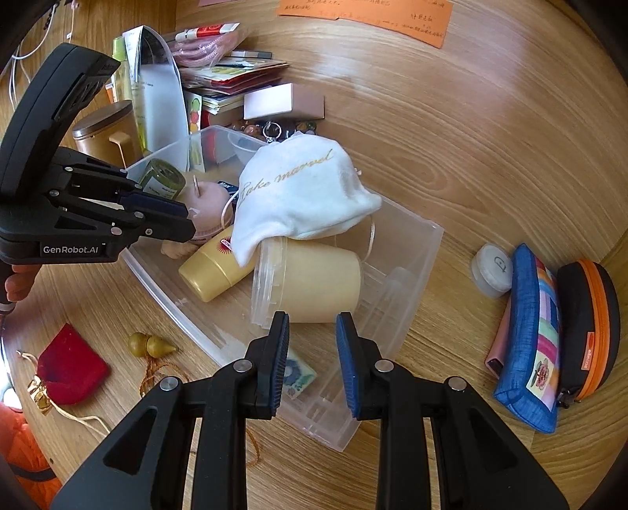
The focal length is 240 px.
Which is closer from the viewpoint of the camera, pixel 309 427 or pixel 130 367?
pixel 309 427

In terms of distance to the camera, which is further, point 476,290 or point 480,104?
point 476,290

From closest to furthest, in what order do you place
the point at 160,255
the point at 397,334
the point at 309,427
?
the point at 309,427 < the point at 397,334 < the point at 160,255

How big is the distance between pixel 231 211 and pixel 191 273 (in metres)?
0.068

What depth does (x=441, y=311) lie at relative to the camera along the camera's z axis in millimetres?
204

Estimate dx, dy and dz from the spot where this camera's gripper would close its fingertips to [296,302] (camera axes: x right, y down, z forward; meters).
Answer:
(-0.009, -0.013, 0.006)

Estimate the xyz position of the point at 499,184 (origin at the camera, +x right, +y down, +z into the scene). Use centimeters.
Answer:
(20.5, -8.3, 19.5)

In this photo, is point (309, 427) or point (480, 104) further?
point (480, 104)

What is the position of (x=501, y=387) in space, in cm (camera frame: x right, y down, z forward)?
(14.8, 9.9, 12.5)

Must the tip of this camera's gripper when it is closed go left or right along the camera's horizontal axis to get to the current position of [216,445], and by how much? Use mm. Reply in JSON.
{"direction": "left", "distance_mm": 26}

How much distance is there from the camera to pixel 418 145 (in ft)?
0.747

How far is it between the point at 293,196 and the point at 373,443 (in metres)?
0.174

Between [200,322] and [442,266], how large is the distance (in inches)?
9.63

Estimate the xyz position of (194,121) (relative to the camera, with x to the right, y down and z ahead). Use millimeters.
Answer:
(-136, -163, 226)

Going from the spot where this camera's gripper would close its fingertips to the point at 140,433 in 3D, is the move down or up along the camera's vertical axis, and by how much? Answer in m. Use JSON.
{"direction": "down", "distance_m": 0.019}

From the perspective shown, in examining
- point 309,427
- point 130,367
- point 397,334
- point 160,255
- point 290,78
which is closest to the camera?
point 309,427

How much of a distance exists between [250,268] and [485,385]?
0.782ft

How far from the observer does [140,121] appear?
270mm

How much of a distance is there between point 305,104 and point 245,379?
0.847 feet

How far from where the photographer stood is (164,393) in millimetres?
64

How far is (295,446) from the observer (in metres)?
0.125

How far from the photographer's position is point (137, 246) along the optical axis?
0.643 feet

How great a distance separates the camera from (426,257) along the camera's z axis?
14.2cm

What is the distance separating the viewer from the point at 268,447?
0.122m

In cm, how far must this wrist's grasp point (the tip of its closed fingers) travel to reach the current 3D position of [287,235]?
5.3

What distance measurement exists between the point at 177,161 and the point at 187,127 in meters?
0.060

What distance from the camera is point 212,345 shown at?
0.092m
